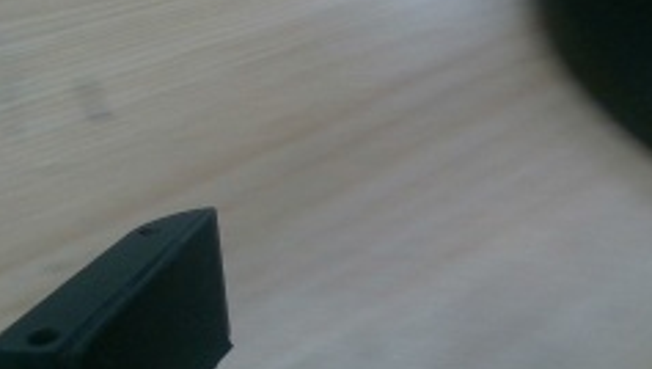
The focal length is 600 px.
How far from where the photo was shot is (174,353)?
8.3 centimetres

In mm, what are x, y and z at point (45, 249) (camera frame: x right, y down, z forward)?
(-63, 15, 149)

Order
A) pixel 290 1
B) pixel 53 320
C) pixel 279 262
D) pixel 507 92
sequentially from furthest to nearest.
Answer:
pixel 290 1 → pixel 507 92 → pixel 279 262 → pixel 53 320

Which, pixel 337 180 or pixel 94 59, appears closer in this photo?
pixel 337 180

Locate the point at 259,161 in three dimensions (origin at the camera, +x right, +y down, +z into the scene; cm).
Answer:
(-1.6, -0.6, 15.9)

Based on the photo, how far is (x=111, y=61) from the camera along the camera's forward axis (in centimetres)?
18.2

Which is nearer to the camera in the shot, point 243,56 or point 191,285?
point 191,285

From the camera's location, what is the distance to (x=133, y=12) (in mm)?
193

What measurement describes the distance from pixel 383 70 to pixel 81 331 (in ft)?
0.414

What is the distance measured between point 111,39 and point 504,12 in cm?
11.9

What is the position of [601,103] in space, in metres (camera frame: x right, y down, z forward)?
(0.079, -0.024, 0.163)

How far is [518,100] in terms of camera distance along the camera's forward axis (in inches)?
6.49

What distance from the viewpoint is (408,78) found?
0.565 feet

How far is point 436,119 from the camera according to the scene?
0.163 metres

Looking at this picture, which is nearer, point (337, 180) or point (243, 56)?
point (337, 180)

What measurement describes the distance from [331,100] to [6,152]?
0.270 feet

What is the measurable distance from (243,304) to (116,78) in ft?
0.260

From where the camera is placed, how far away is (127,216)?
15.2 cm

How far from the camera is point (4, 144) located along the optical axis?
6.56 inches

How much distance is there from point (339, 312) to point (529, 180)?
0.197 ft

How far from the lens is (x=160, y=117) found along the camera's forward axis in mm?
169

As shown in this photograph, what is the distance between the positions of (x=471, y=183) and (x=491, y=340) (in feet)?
0.138

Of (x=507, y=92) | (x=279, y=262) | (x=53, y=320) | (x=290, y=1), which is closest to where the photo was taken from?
(x=53, y=320)
